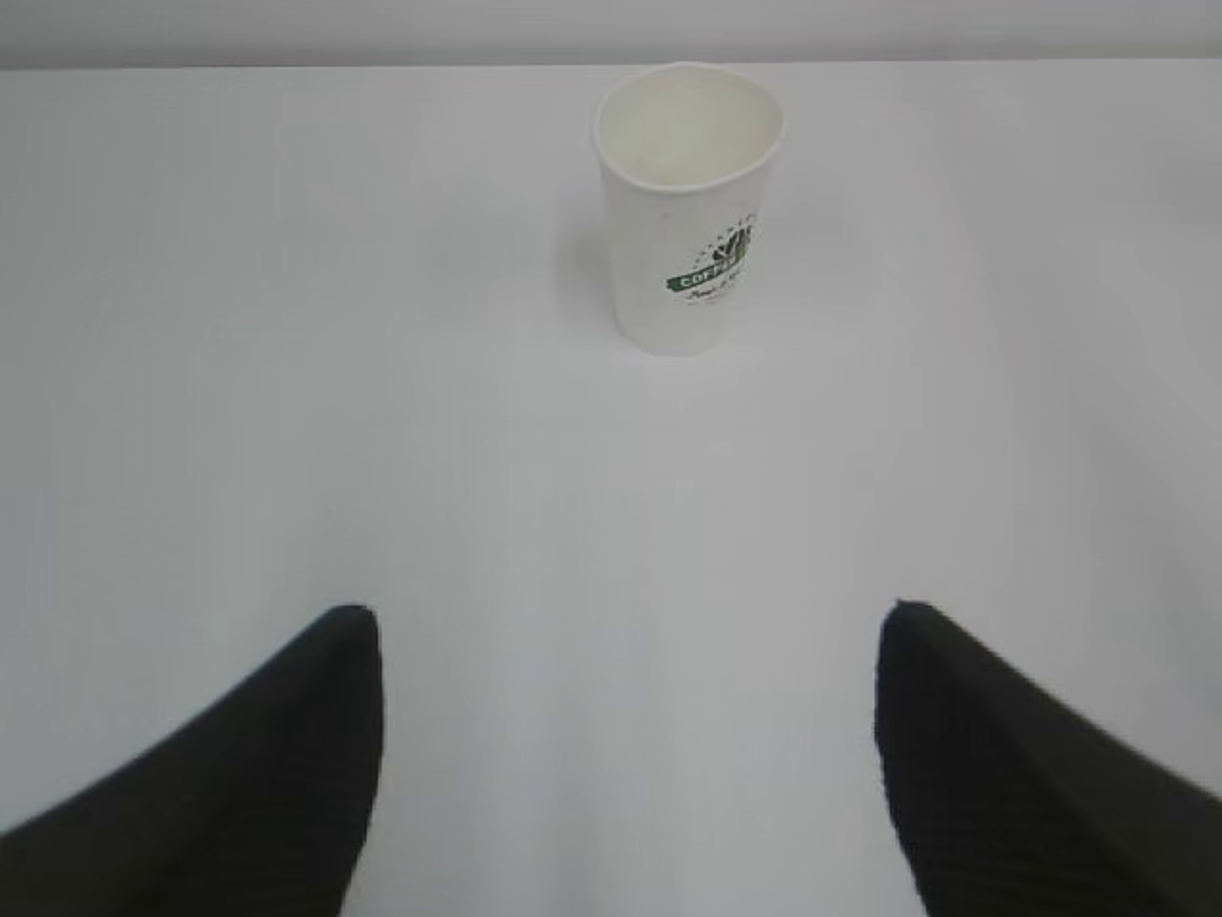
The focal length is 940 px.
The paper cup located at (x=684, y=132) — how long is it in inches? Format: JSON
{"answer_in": 5.1}

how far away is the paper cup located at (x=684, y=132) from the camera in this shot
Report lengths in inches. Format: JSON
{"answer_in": 17.6}

